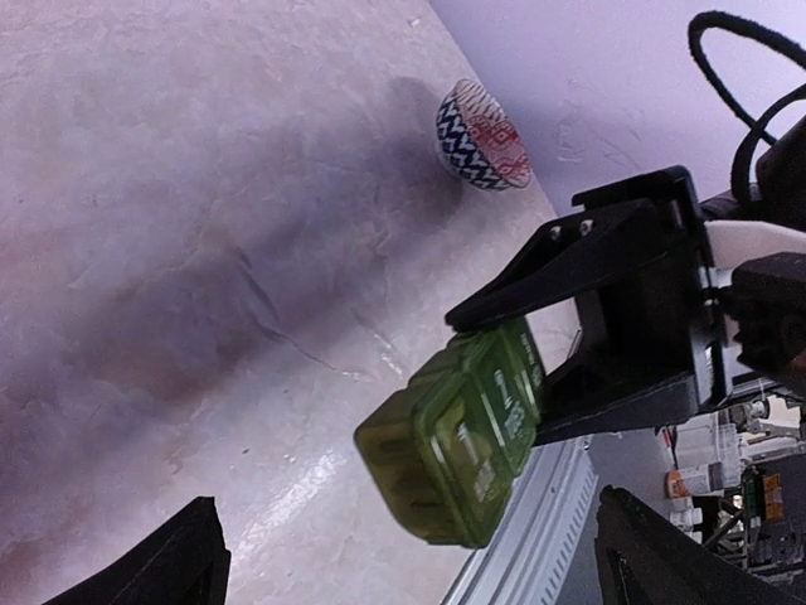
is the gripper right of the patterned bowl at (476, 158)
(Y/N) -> N
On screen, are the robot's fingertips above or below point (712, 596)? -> Above.
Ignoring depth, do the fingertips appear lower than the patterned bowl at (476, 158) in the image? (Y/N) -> Y.
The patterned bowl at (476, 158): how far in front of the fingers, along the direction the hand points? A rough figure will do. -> Roughly 12 inches.
